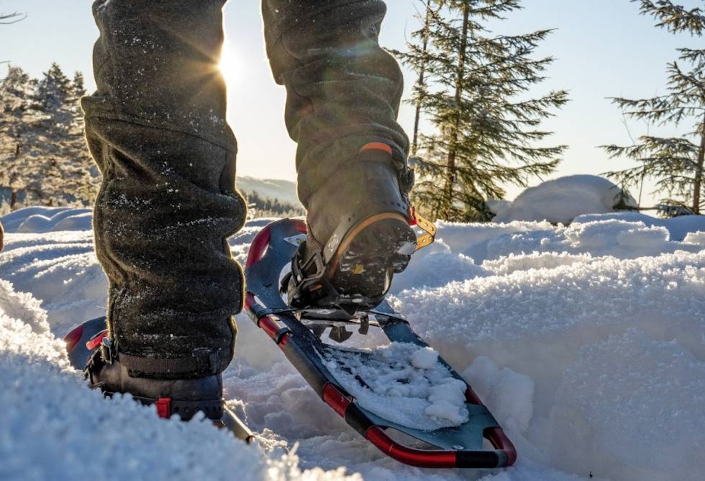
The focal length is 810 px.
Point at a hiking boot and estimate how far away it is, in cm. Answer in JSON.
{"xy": [353, 236], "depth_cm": 102.8}
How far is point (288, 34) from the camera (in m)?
1.12
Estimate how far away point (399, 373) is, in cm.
106.9
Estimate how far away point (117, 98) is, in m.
0.85
